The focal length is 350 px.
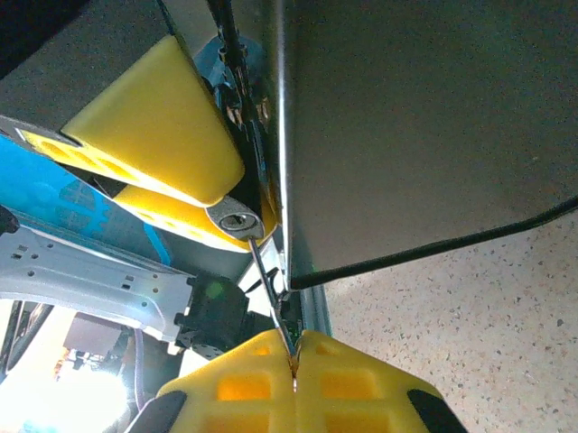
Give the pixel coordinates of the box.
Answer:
(415, 135)

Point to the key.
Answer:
(269, 298)

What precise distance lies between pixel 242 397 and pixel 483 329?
0.710ft

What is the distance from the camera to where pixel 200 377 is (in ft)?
0.22

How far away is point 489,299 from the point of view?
24.0cm

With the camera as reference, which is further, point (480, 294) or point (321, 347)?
point (480, 294)

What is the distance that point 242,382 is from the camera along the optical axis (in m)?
0.07

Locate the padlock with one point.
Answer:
(237, 219)

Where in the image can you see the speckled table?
[479, 343]

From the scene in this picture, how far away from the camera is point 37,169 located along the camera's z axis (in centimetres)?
62.7

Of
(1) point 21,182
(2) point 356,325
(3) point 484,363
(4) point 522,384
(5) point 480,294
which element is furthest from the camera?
(1) point 21,182

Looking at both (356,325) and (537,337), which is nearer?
(537,337)

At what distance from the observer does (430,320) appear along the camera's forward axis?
0.28 metres

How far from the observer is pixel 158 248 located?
2.459 ft

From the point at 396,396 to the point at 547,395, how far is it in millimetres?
185

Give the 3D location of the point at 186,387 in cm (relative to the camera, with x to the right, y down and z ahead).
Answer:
(-1.9, 3.1, 6.5)

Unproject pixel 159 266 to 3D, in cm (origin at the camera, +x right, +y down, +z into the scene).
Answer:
(-28.2, 10.0, 75.9)

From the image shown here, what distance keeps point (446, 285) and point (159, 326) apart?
11.58 inches

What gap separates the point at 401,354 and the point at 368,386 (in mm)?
245

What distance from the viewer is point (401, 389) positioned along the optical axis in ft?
0.21

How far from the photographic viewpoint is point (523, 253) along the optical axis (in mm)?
233
